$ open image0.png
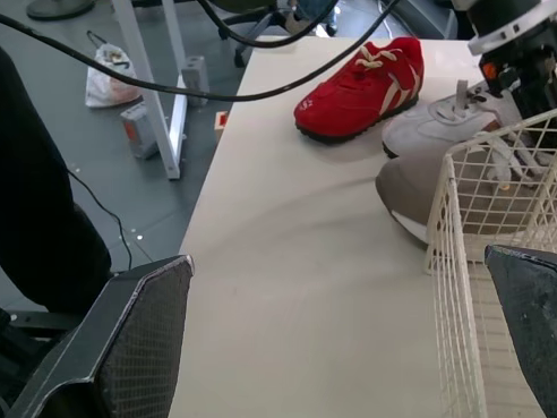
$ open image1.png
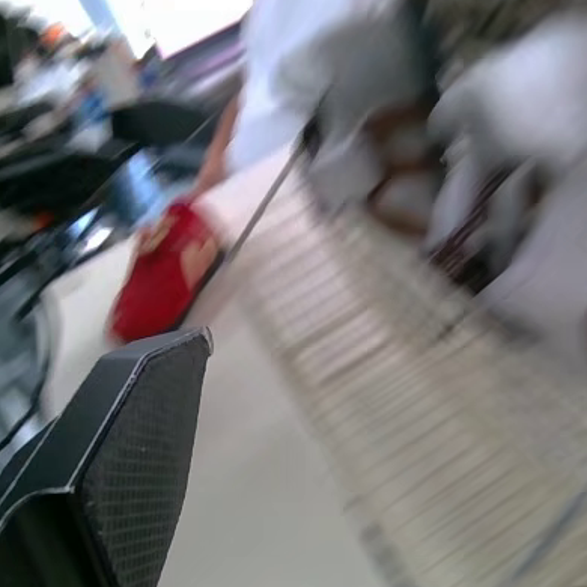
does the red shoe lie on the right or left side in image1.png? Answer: Left.
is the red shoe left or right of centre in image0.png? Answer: Right.
